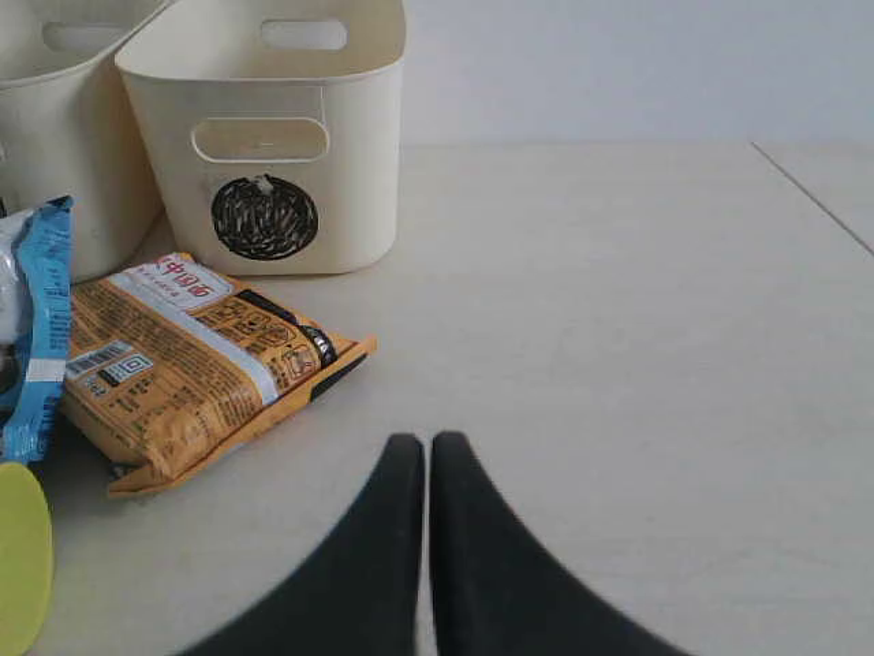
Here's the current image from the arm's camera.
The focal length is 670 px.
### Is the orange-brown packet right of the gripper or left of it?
left

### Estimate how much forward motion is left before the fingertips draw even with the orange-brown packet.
210 millimeters

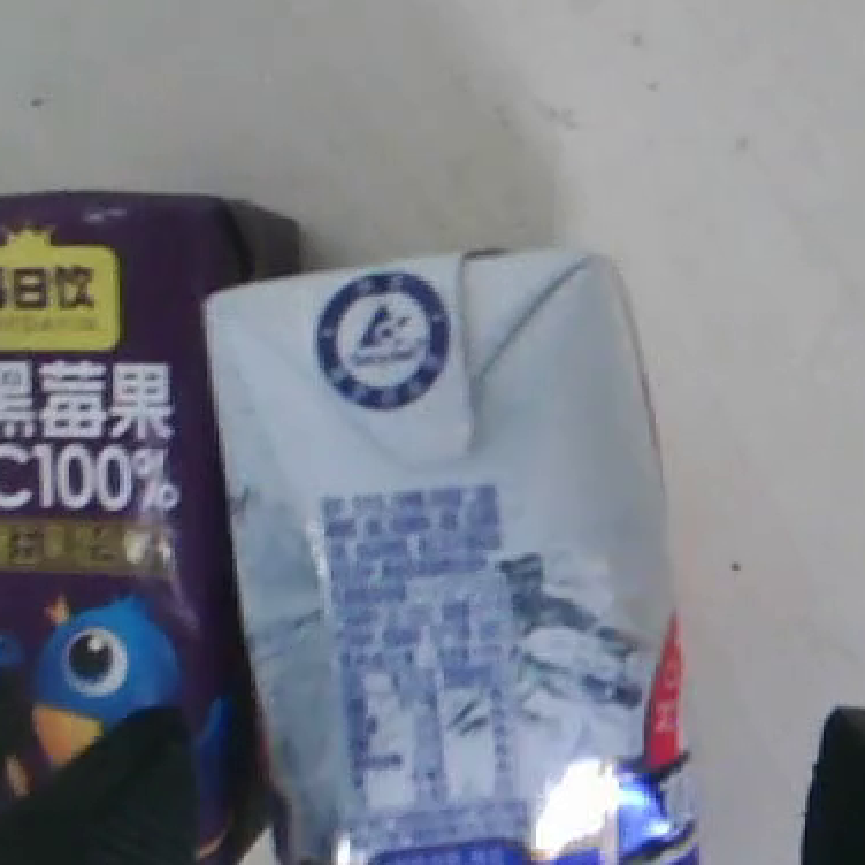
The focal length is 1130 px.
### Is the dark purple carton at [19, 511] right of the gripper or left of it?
left

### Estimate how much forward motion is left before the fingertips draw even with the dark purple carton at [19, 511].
31 millimeters

